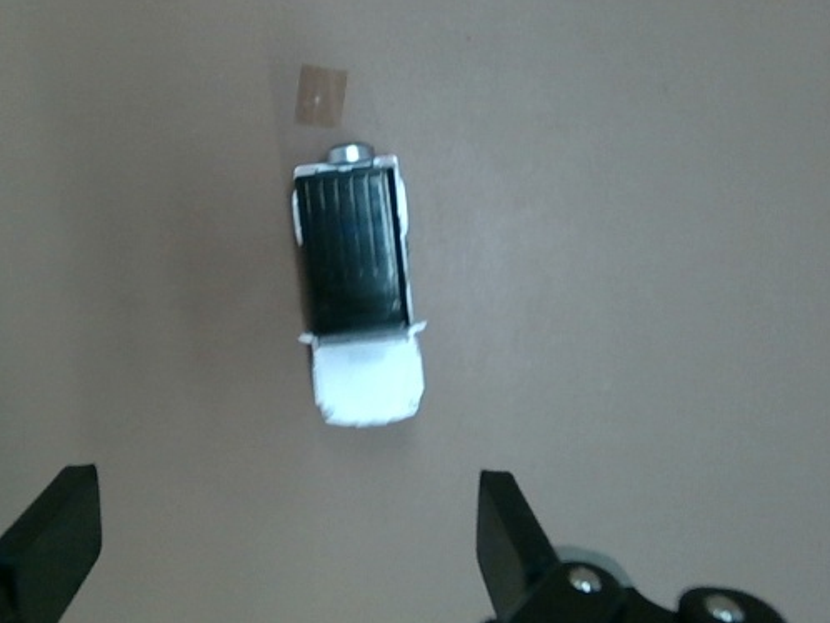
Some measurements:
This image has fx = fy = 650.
Straight-line range from the fingertips to the jeep seen at (359, 292): 13.0 cm.
